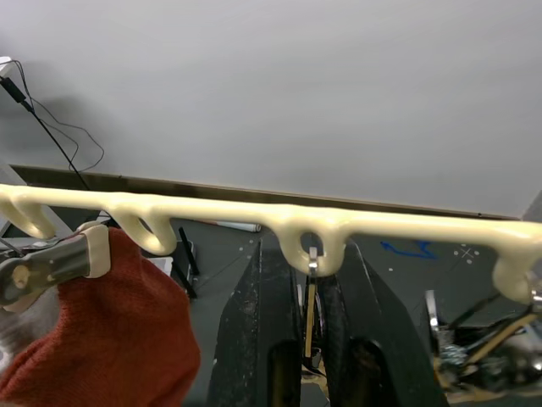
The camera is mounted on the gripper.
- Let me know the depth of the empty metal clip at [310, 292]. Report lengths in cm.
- 7.4 cm
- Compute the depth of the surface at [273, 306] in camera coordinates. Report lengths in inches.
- 2.6 in
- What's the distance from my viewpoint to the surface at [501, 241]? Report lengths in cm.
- 6.4 cm
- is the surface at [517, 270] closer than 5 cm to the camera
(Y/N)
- N
